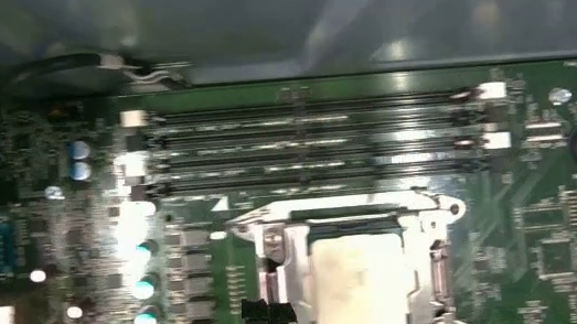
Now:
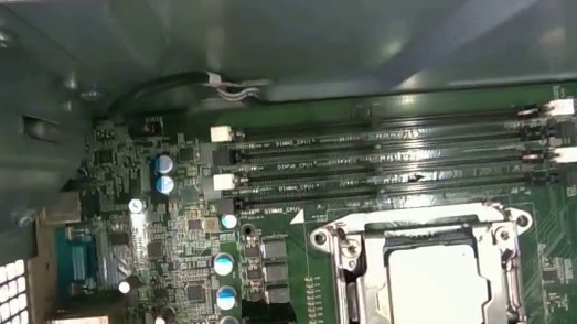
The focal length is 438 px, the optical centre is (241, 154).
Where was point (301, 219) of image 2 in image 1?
[224, 207]
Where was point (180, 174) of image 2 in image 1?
[99, 160]
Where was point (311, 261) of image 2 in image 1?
[234, 250]
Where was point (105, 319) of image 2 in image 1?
[12, 308]
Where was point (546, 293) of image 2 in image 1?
[477, 283]
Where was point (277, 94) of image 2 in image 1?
[200, 76]
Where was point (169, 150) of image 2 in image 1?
[88, 135]
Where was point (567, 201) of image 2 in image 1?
[501, 188]
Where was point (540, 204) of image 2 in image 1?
[473, 191]
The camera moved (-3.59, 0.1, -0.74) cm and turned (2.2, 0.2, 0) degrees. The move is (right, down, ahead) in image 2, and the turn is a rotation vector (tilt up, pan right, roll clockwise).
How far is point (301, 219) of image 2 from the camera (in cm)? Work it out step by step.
Match in image 1: (224, 207)
Lens distortion: small
Corrected for the turn = (224, 207) rotated by (-2.2, -0.2, 0) degrees = (222, 224)
Parallax in x = 222 − 301 = -79 px
Pixels from centre = 222 − 241 = -19 px
Depth = (focal length × move right − pixels from centre × move ahead) / parallax = (438 × (-3.59) − (-19) × (-0.74)) / (-79) = (-1572.42 − 14.06) / (-79) = -1586.48 / (-79) = 20.1 cm
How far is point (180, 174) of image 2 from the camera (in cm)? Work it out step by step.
Match in image 1: (99, 160)
Lens distortion: small
Corrected for the turn = (99, 160) rotated by (-2.2, -0.2, 0) degrees = (97, 177)
Parallax in x = 97 − 180 = -83 px
Pixels from centre = 97 − 241 = -144 px
Depth = (focal length × move right − pixels from centre × move ahead) / parallax = (438 × (-3.59) − (-144) × (-0.74)) / (-83) = (-1572.42 − 106.56) / (-83) = -1678.98 / (-83) = 20.2 cm
